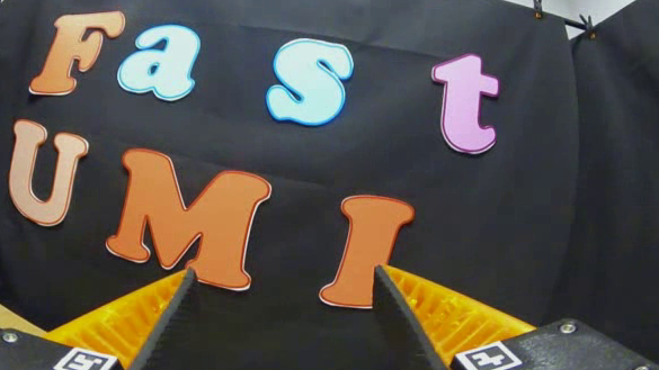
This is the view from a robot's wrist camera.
Q: What's the distance to the spot at (257,278) from the camera position, in inches? Digits only.
A: 28.7
Q: Quick sanity check: the spot at (418,162) more than 20 in out from the camera? (yes/no)
A: Yes
Q: Tell me the distance from the viewpoint to the spot at (361,50). [inches] Digits only.
A: 31.3
Q: Give me the depth of the spot at (254,108). [inches] Digits only.
A: 29.7
Q: What is the distance between the camera and the spot at (98,294), in inches? Digits only.
A: 28.8
Q: Work out how far the spot at (181,7) is from the camera's viewpoint. [inches] Digits only.
A: 27.1
Q: Camera distance of the spot at (350,350), in inches? Digits only.
A: 28.9
